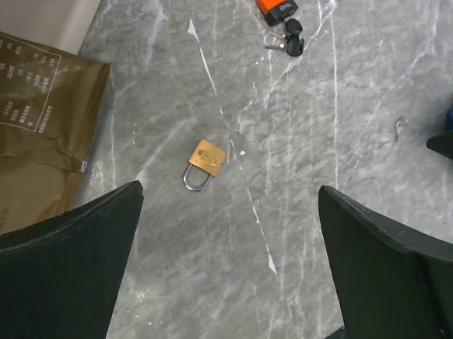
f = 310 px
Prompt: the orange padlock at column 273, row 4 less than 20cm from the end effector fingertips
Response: no

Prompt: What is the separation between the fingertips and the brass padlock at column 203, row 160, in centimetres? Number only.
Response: 19.5

